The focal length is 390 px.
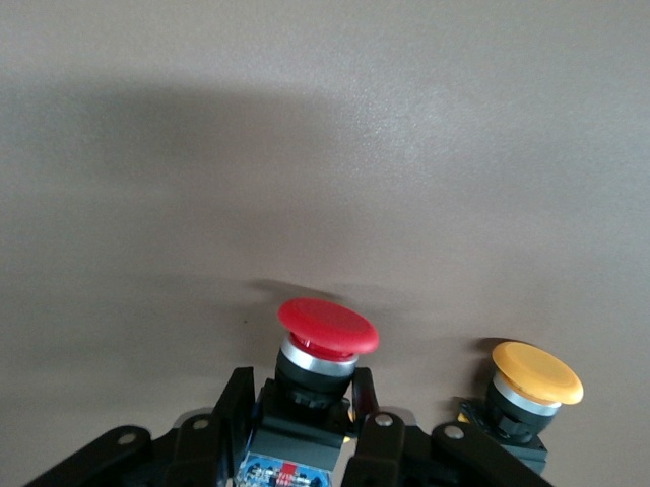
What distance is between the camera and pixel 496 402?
0.572 feet

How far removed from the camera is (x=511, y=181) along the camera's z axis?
0.537ft

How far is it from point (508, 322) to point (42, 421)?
21.6cm

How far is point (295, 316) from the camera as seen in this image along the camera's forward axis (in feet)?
0.47

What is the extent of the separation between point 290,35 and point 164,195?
76 mm

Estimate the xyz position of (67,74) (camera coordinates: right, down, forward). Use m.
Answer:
(-0.090, -0.059, 0.135)

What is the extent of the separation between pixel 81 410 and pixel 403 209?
167mm

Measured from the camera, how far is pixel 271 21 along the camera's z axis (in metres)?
0.14

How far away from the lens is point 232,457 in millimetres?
123

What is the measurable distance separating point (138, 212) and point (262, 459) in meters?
0.10

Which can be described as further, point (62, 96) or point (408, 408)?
point (408, 408)

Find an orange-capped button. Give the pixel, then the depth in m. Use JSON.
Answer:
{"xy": [535, 372], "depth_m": 0.167}

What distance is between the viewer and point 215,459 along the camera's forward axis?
0.09 m

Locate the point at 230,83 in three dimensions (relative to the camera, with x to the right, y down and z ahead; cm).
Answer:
(-3.5, -5.9, 14.2)

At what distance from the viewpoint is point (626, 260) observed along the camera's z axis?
18.0 cm

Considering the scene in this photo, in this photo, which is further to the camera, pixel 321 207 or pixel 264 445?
pixel 321 207

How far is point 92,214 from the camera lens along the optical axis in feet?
0.49

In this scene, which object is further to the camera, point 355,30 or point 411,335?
point 411,335
